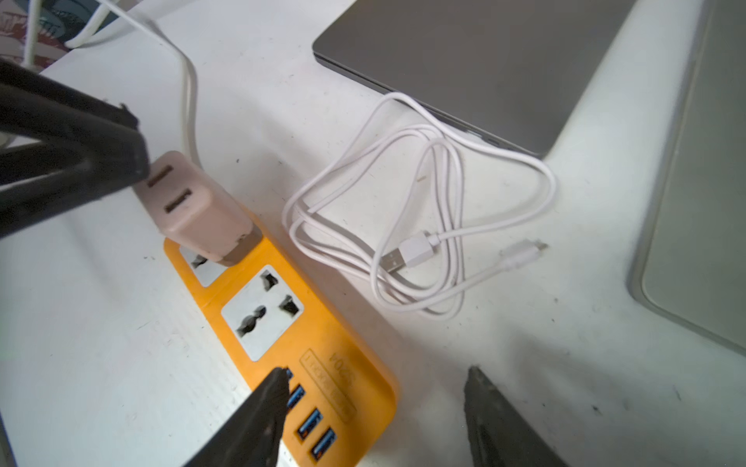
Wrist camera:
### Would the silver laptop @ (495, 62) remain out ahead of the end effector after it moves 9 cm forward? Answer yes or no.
yes

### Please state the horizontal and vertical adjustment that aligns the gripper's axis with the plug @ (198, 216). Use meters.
left by 0.076 m, up by 0.043 m

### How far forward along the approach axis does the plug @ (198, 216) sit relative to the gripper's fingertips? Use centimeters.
4.0 cm

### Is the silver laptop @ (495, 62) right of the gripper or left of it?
right

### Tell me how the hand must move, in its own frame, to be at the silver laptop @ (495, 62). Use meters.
right by 0.093 m, up by 0.107 m, forward by 0.172 m

